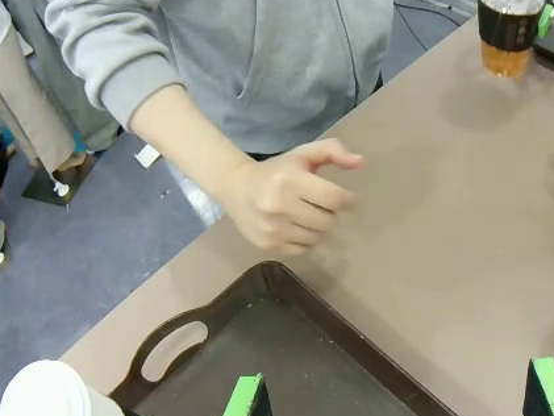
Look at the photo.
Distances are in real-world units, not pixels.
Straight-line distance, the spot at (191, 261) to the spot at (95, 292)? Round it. about 130 centimeters
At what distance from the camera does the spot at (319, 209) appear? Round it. about 40 centimeters
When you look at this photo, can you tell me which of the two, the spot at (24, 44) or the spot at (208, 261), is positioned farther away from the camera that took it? the spot at (24, 44)
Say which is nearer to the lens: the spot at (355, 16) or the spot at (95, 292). the spot at (355, 16)
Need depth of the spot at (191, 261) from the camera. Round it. about 55 centimeters
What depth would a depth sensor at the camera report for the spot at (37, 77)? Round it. about 177 centimeters
